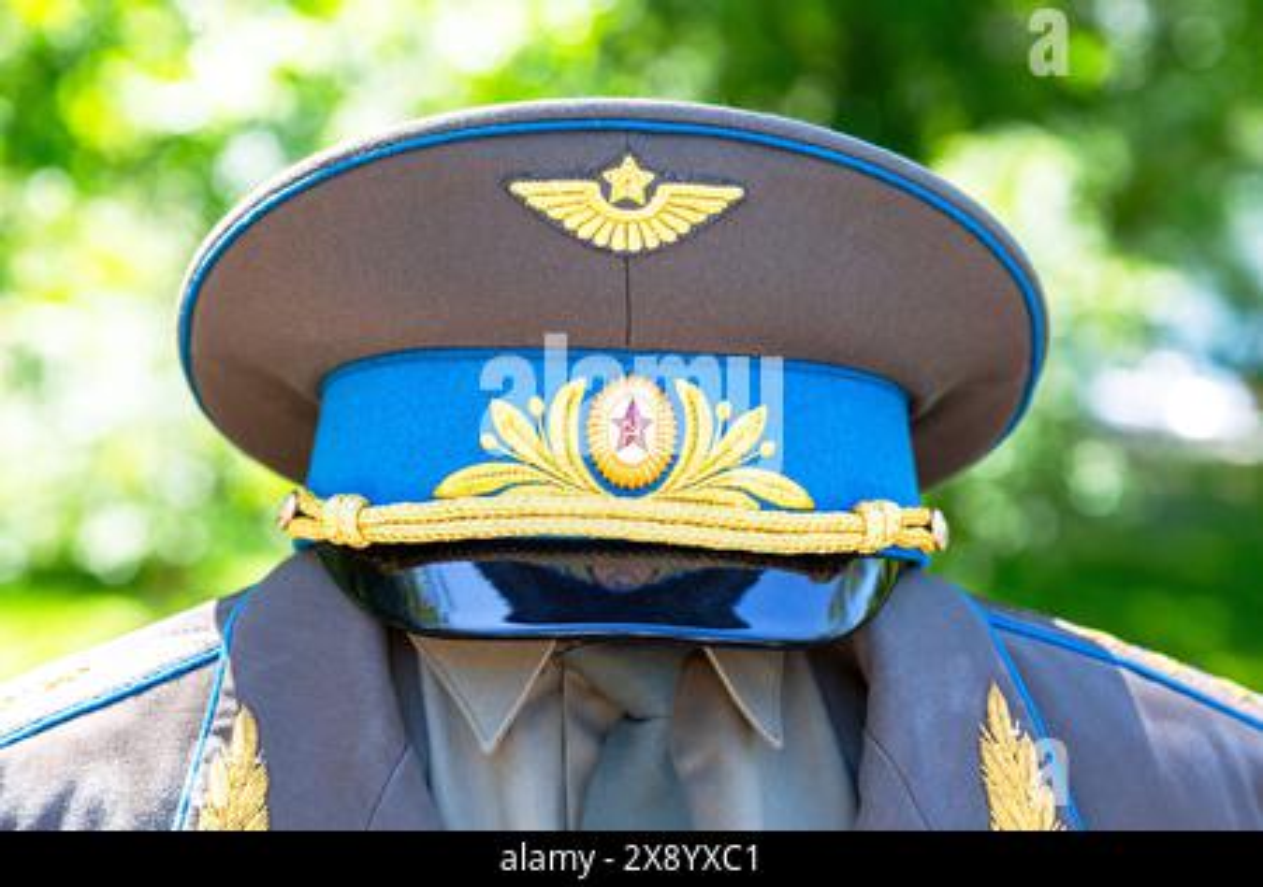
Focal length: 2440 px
est. distance the blue cap band @ column 458, row 388 to the winged star cap badge @ column 627, row 206 ... 7.7 cm.
3D distance between the gold chin cord @ column 616, row 523 and the knotted tie @ column 635, row 739 ... 7.1 cm.
length estimate for the winged star cap badge ... 6.6 cm.
